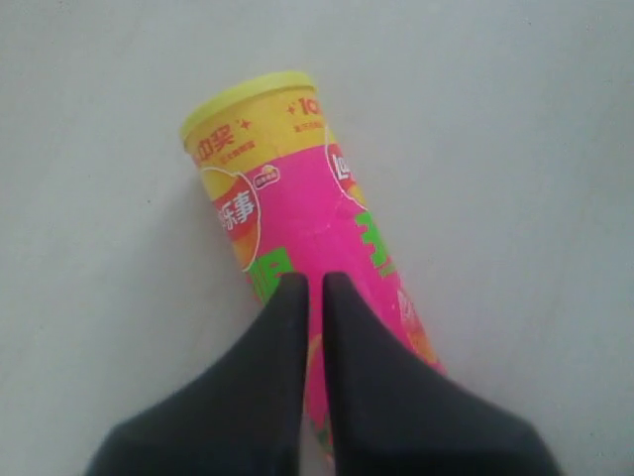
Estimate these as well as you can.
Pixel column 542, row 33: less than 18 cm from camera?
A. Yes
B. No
B
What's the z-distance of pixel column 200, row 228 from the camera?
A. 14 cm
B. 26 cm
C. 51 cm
B
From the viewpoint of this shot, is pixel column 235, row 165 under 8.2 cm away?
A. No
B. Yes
A
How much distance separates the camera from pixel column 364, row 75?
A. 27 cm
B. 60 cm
A
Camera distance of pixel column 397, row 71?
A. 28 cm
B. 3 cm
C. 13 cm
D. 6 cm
A
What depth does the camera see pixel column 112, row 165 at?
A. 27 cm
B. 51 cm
A
